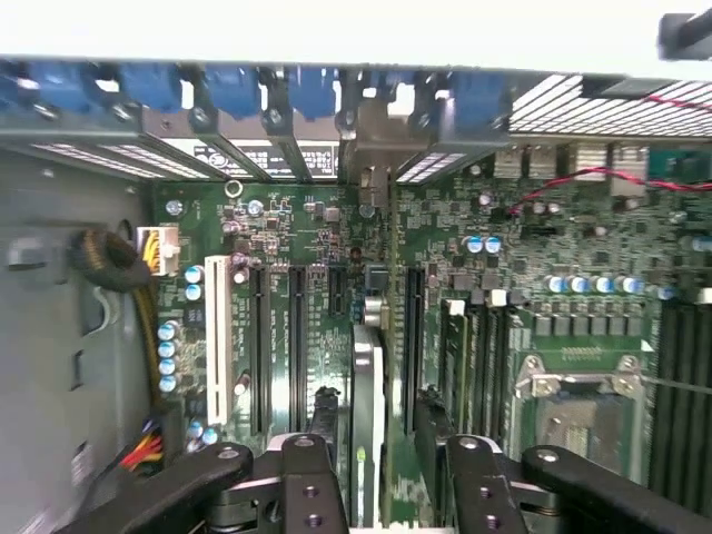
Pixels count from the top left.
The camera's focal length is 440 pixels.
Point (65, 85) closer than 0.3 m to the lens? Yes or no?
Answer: yes
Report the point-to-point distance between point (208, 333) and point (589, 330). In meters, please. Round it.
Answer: about 0.20 m
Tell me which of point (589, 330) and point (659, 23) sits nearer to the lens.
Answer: point (659, 23)
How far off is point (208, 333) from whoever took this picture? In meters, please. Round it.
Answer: about 0.22 m
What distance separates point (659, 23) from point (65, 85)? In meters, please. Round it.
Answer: about 0.13 m
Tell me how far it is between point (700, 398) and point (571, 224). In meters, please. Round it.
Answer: about 0.13 m
